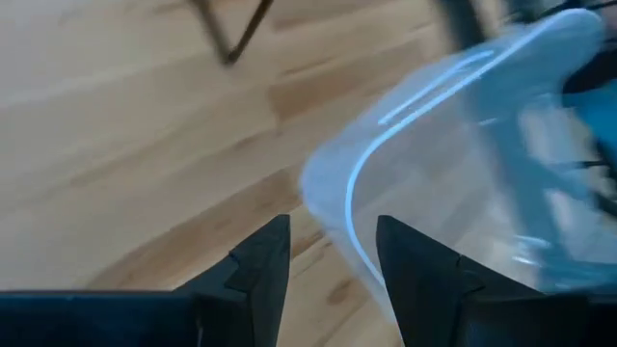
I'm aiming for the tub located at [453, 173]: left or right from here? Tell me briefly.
Right!
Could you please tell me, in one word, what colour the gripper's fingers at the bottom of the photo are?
Black
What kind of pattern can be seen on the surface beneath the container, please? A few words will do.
Wood grain in plank-like strips
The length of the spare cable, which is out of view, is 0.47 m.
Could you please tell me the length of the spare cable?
The spare cable is 0.47 m long.
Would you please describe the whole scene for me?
A gripper's two fingers reach in from the bottom of the view, close to the rim of a translucent plastic container. The container rests on a wooden surface, and blurry blue and dark items can be seen towards the right. Part of a thin, dark, angled object is visible near the top.
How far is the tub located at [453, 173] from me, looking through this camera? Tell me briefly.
Somewhere near 476 millimetres.
